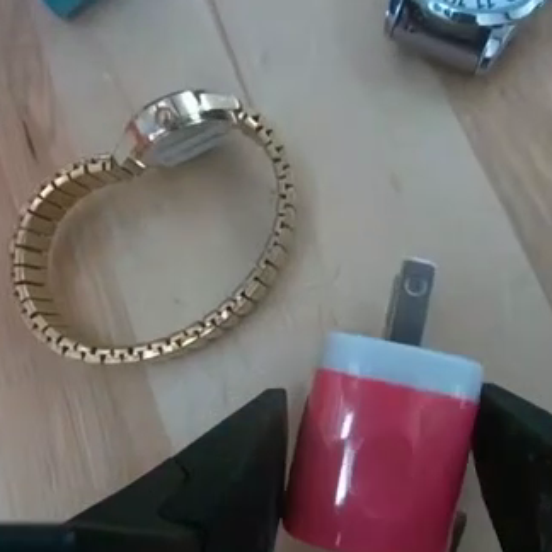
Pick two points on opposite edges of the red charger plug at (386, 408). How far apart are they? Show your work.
Real size: about 2.7 cm
Edge pixels: (312, 391), (471, 428)
Size in the image = sqrt((471 - 312)^2 + (428 - 391)^2) = 163 px
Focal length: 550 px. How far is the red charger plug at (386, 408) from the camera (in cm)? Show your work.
Depth = focal length * real size / size in the image = 550 * 2.7 / 163 = 9.1 cm
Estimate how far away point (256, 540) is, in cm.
7.9
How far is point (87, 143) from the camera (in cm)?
13.5
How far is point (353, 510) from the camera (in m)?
0.086
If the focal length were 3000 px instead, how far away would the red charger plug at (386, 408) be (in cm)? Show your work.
Depth = focal length * real size / size in the image = 3000 * 2.7 / 163 = 49.7 cm
